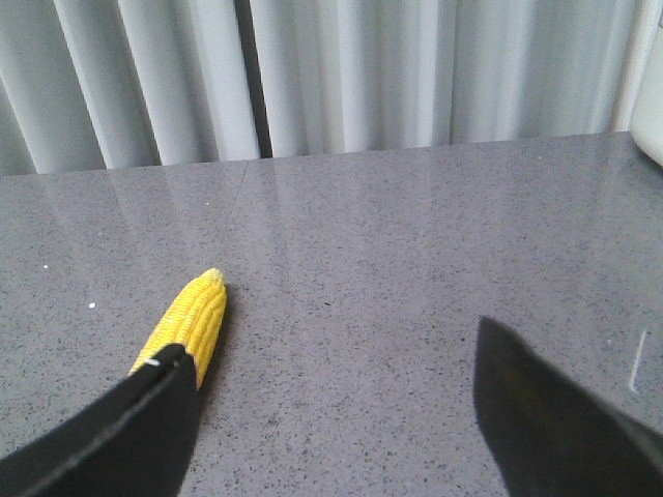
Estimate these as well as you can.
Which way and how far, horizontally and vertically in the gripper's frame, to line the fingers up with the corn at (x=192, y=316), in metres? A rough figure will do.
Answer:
It's 0.11 metres to the left and 0.13 metres down.
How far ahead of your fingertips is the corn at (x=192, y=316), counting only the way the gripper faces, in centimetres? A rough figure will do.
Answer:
Roughly 26 centimetres ahead of the tips.
